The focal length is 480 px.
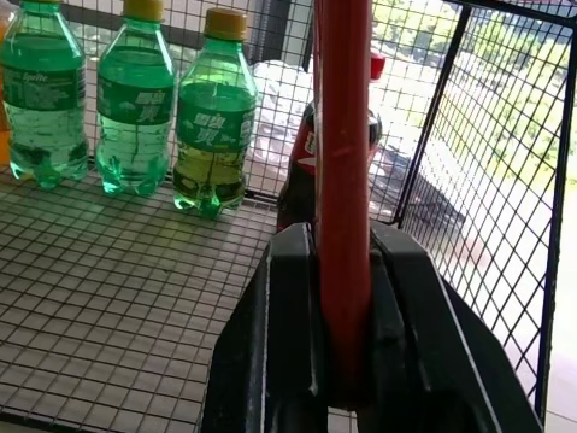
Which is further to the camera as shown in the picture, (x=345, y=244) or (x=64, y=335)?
(x=64, y=335)

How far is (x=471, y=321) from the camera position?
0.218 ft

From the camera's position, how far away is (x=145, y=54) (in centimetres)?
34.0

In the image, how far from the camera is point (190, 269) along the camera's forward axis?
12.76 inches

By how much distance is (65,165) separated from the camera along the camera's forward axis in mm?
367

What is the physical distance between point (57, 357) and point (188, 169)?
164 millimetres

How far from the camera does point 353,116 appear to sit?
0.203ft

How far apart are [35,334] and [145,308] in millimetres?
59

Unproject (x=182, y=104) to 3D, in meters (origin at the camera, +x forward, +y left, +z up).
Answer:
(0.338, 0.076, 0.081)

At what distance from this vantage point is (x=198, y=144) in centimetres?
34.5

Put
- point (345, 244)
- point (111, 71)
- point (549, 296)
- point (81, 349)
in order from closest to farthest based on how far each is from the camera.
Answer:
point (345, 244) → point (549, 296) → point (81, 349) → point (111, 71)

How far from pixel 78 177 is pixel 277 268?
1.164 feet

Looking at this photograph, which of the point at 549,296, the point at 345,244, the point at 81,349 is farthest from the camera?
the point at 81,349

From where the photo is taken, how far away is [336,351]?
0.066 m

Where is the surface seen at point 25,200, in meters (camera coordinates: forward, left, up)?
(0.354, 0.198, 0.012)

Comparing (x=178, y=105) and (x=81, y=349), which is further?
(x=178, y=105)

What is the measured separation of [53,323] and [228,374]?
0.780 feet

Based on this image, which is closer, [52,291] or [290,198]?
[52,291]

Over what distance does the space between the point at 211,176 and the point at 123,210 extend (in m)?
0.076

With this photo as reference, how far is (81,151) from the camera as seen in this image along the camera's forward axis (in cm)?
37.0

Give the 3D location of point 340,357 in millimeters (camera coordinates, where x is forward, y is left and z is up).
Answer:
(66, -7, -19)

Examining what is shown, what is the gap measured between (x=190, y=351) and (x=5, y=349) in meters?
0.094

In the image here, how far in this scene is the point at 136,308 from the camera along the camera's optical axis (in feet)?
0.928
